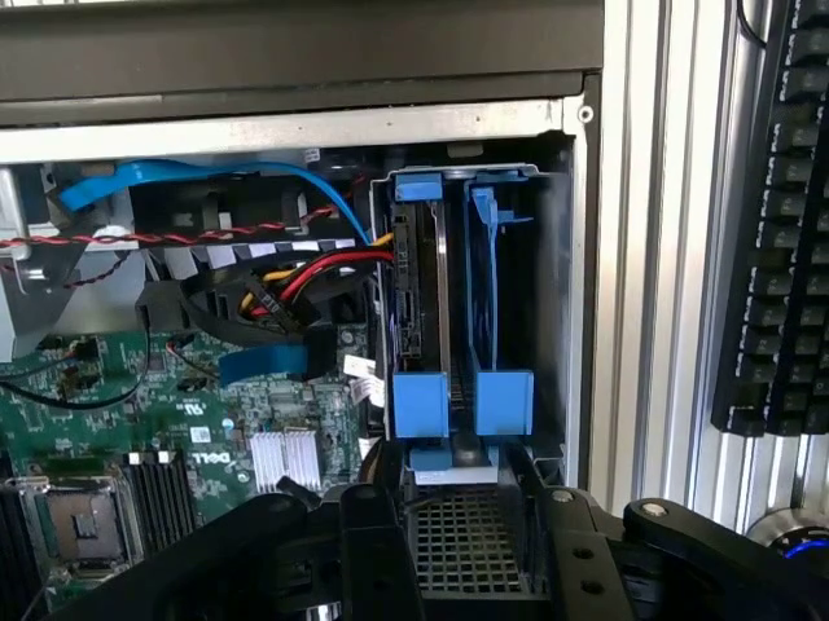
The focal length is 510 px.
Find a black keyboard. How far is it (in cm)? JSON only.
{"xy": [776, 220], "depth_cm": 30.8}
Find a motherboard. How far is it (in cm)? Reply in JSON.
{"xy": [117, 427], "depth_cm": 35.8}
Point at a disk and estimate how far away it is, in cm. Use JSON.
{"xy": [417, 298], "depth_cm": 19.5}
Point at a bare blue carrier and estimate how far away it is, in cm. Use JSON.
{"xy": [500, 390], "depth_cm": 19.8}
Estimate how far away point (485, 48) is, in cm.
15.5
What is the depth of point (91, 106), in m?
0.163
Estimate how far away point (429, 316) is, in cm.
19.6
